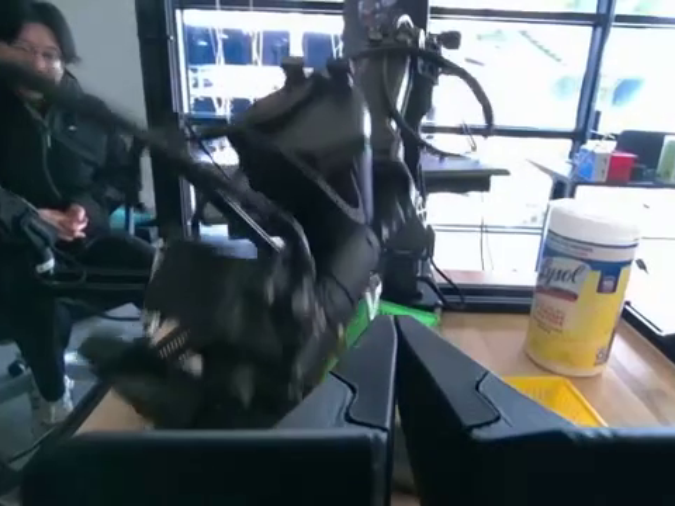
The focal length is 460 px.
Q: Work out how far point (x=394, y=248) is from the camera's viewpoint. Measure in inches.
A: 27.2 inches
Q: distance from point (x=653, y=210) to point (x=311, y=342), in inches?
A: 145.0 inches
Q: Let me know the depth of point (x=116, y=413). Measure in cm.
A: 49.2 centimeters
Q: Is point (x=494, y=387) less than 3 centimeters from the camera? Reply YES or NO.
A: NO
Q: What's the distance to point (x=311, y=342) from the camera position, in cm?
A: 21.6 centimeters
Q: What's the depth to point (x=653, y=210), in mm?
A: 3115 millimeters
